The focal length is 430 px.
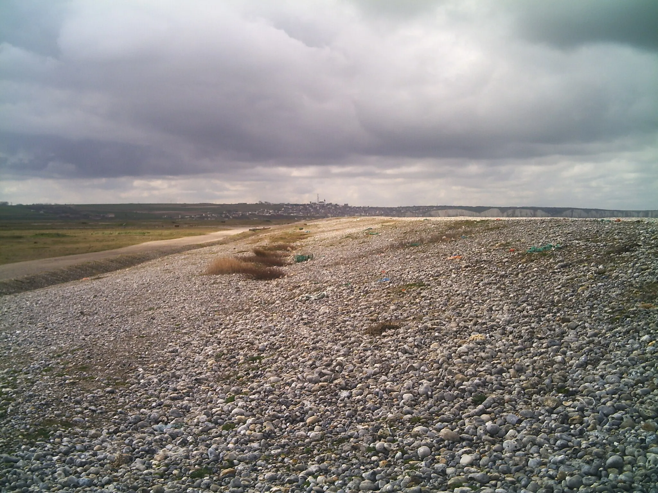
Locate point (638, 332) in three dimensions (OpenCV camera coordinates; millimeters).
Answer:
(6774, 1890, 9523)

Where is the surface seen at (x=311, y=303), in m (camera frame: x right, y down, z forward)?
(-0.71, 2.36, 18.08)

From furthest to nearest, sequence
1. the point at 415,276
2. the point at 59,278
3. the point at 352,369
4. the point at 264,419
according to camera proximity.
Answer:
the point at 59,278 → the point at 415,276 → the point at 352,369 → the point at 264,419

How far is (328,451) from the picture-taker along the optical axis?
765cm

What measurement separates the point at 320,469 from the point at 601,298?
9.21 metres

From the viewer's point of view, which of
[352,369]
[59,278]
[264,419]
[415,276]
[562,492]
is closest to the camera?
[562,492]

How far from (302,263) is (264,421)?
22.0m

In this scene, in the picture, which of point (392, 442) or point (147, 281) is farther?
point (147, 281)

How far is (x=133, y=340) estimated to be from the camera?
16016 millimetres

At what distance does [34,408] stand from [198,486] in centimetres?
601

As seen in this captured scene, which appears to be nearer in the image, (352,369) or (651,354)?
(651,354)

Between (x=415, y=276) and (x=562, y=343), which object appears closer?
(x=562, y=343)

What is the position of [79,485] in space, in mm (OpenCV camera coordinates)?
(-4193, 4031, 7316)

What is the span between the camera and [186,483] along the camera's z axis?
715 centimetres

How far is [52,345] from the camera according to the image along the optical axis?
1631cm

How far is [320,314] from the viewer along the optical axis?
16.1 meters

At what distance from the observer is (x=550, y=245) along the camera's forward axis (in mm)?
19391

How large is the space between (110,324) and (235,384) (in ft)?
34.3

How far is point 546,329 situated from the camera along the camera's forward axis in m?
10.8

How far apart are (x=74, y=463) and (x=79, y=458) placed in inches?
6.5

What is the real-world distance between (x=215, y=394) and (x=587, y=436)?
7814mm

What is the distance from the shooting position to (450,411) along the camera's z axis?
26.5ft

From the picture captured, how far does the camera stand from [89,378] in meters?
12.4
